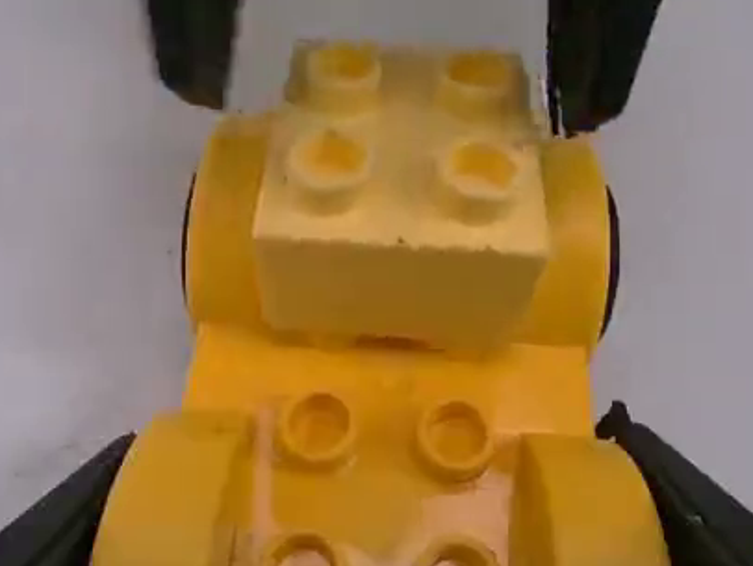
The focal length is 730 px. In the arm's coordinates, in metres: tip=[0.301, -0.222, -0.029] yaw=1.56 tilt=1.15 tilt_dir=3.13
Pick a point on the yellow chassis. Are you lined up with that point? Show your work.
Yellow chassis: at (388, 383)
Going straight down, the gripper lands at: (379, 468)
Offset right in the image ≈ 0.001 m
Offset up in the image ≈ 0.007 m
Image right, in the arm's axes = (cos(yaw), sin(yaw)) = (cos(1.56), sin(1.56)) = (0.011, 1.000)
Image up, in the arm's axes = (-sin(yaw), cos(yaw)) = (-1.000, 0.011)
Move = offset right × image right + offset up × image up = 0.001 × (0.011, 1.000) + 0.007 × (-1.000, 0.011) = (-0.007, 0.001) m
Target = tip + move = (0.301, -0.222) + (-0.007, 0.001) = (0.294, -0.221) m
Length of the move = √((-0.007)² + 0.001²) = 0.007 m
Lined up (within 0.02 m)? 0.007 < 0.02, so yes
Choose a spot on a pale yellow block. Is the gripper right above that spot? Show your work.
Pale yellow block: at (408, 283)
Going straight down, the gripper lands at: (379, 468)
Offset right in the image ≈ 0.004 m
Offset up in the image ≈ 0.011 m
Image right, in the arm's axes = (cos(yaw), sin(yaw)) = (cos(1.56), sin(1.56)) = (0.011, 1.000)
Image up, in the arm's axes = (-sin(yaw), cos(yaw)) = (-1.000, 0.011)
Move = offset right × image right + offset up × image up = 0.004 × (0.011, 1.000) + 0.011 × (-1.000, 0.011) = (-0.011, 0.004) m
Target = tip + move = (0.301, -0.222) + (-0.011, 0.004) = (0.290, -0.218) m
Length of the move = √((-0.011)² + 0.004²) = 0.012 m
Lined up (within 0.02 m)? 0.012 < 0.02, so yes
